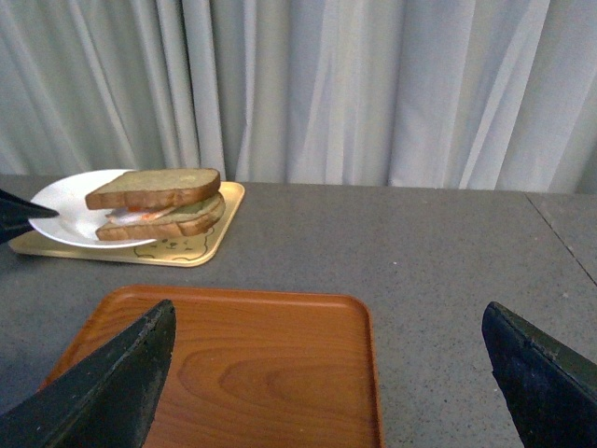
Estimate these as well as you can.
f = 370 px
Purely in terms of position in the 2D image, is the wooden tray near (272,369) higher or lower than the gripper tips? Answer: The wooden tray near (272,369) is lower in the 2D image.
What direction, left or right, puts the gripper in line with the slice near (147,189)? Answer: The slice near (147,189) is positioned to the gripper's left.
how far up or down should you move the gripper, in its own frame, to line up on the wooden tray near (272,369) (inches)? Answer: The gripper's vertical error to the wooden tray near (272,369), expressed in its own frame, is 8.9 inches down.
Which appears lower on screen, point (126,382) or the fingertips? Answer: Point (126,382) is lower in the image.
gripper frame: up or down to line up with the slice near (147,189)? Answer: In the gripper's frame, pointing straight at the slice near (147,189) requires the gripper to move down.
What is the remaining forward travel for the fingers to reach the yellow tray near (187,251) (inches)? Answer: Looking down the gripper's axis, the fingertips are behind the yellow tray near (187,251) by 13.9 inches.
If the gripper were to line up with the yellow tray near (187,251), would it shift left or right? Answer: Horizontally, the yellow tray near (187,251) is offset from the gripper to the left.
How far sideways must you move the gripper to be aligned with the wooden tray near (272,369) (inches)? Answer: Laterally, the wooden tray near (272,369) lies away from the gripper tips by 1.3 inches to the left.
